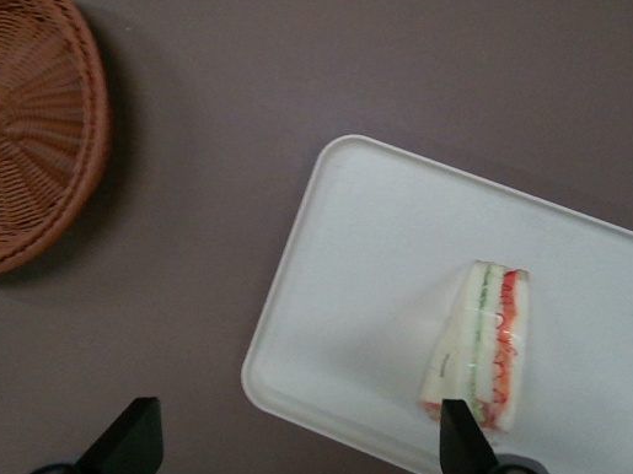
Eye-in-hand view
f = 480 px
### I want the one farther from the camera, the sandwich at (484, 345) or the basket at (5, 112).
basket

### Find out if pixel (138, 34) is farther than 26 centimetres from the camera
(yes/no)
Yes

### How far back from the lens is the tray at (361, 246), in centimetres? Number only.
42.9

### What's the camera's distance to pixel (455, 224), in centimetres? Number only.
41.5

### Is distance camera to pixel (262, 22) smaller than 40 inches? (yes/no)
Yes

